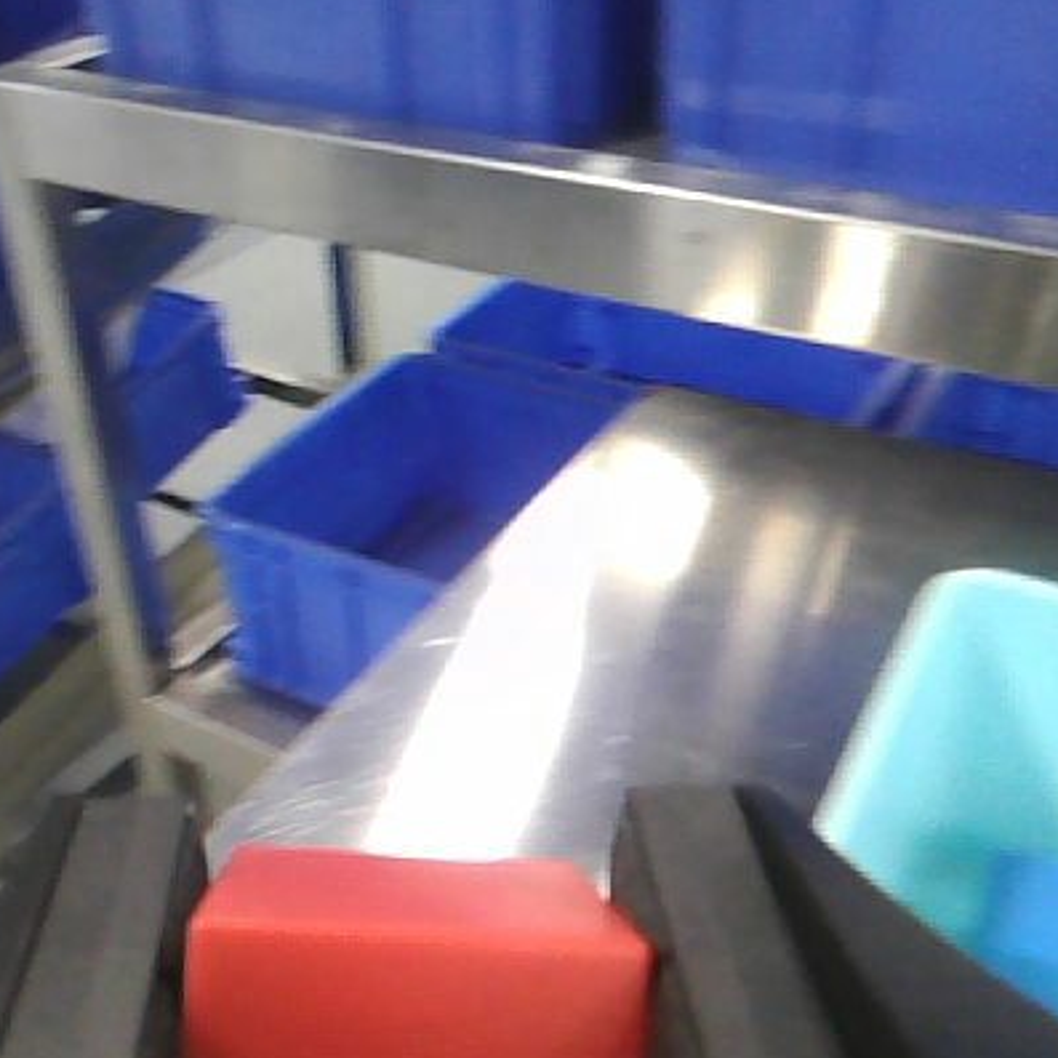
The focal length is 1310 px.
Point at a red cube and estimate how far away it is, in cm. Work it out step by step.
Position in the image: (417, 1032)
Endpoints: (185, 1024), (646, 1024)
Size in the image = 646 − 185 = 461 px
True size ≈ 3.3 cm
Depth = focal length × true size / size in the image = 1310 × 3.3 / 461 = 9.4 cm
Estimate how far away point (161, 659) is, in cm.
106.0
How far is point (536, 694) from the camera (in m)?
0.48
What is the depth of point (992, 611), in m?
0.36
